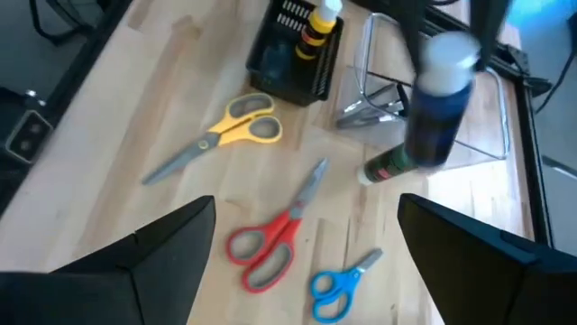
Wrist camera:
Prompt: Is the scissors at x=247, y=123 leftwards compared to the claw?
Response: Yep

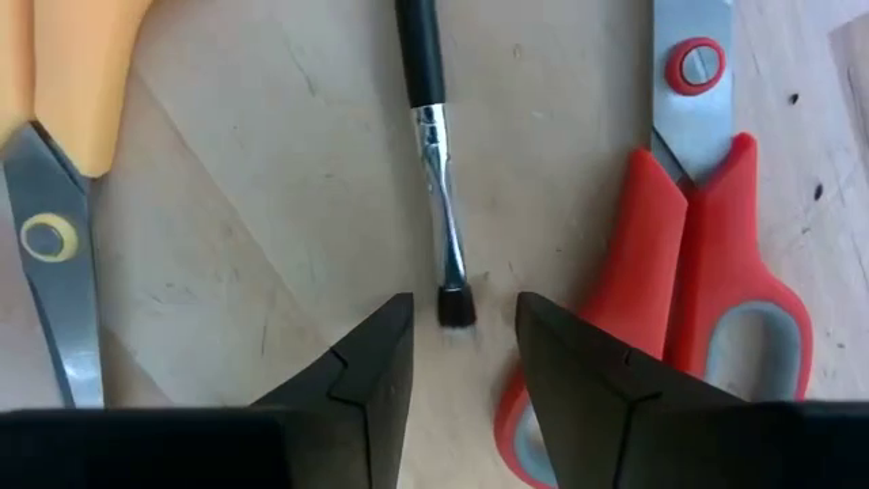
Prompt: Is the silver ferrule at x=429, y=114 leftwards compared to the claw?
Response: Yep

